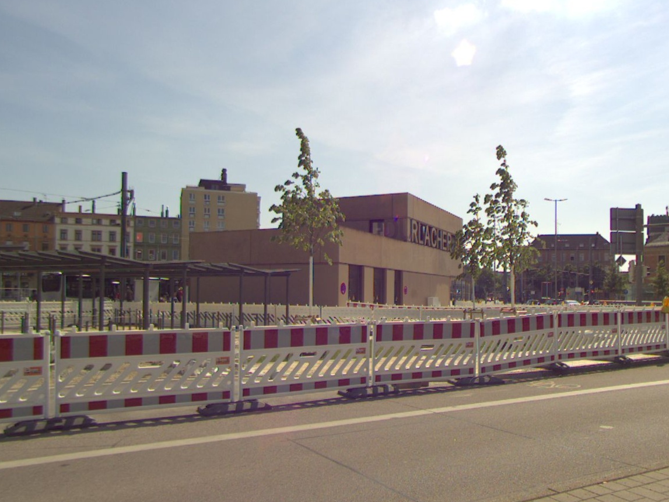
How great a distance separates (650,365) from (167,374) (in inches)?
367

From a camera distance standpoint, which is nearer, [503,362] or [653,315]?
[503,362]

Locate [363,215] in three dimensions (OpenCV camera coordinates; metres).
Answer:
(1.84, -2.16, 36.68)

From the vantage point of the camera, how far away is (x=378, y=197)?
36.2m

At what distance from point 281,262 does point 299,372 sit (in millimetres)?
18365

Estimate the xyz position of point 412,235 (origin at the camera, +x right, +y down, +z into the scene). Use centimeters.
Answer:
(502, -97, 3672)

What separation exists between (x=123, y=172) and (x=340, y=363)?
20.7 metres

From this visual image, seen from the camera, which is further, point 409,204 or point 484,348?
point 409,204

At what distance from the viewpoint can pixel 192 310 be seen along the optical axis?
86.4ft

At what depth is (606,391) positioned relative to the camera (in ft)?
27.0

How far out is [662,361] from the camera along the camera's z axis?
1184 centimetres

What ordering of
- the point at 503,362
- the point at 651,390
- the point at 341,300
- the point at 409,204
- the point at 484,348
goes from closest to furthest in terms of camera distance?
the point at 651,390
the point at 503,362
the point at 484,348
the point at 341,300
the point at 409,204

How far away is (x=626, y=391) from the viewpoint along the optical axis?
26.9ft

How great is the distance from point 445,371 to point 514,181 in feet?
30.9

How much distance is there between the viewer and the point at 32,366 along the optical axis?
42.5ft

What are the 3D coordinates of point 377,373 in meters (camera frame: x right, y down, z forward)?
(0.67, 1.85, 8.91)

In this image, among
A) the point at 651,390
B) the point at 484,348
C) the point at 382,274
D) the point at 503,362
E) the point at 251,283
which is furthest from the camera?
the point at 382,274

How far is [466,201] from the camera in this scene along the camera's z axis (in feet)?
76.4

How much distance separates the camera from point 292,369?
10392 millimetres

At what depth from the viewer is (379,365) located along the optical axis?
11084mm

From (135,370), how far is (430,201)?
98.9 feet

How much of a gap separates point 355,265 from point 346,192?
8.73m

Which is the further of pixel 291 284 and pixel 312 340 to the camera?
pixel 291 284
